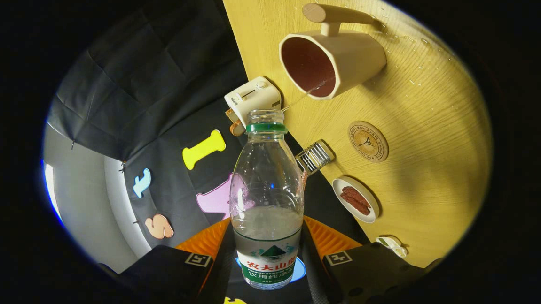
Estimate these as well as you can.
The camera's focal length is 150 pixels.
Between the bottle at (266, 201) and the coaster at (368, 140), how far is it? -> 27.0 cm
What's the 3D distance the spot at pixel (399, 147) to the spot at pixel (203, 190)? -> 83.0 cm
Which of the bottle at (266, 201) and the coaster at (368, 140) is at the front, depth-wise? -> The bottle
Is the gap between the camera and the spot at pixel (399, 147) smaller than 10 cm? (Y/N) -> N
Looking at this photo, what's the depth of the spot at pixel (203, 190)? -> 74.1 cm
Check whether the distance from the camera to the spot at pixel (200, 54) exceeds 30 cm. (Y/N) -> Y
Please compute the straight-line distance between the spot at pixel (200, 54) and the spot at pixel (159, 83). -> 32.1 cm
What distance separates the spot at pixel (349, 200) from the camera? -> 44.1 cm
